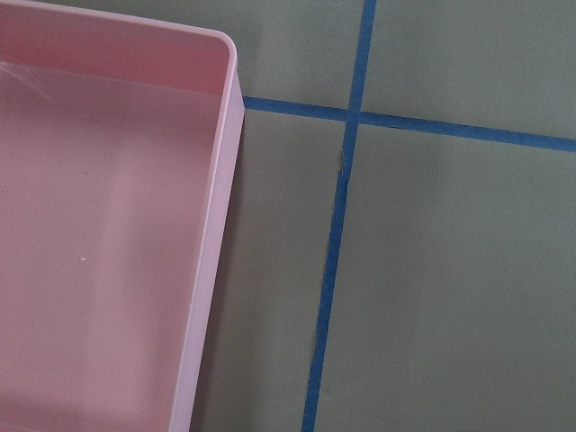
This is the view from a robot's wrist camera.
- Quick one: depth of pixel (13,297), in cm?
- About 35.3 cm.
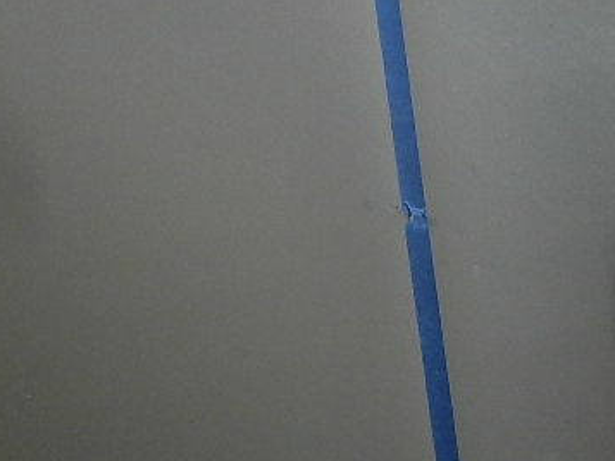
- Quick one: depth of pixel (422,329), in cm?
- About 34.3 cm.
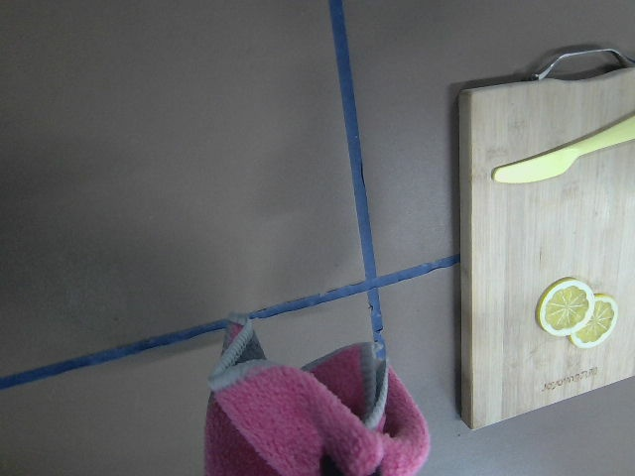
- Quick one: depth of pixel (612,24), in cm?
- About 38.9 cm.
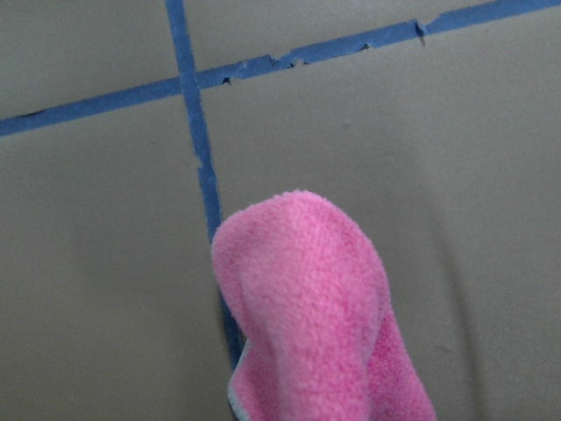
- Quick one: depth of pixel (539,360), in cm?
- About 20.4 cm.
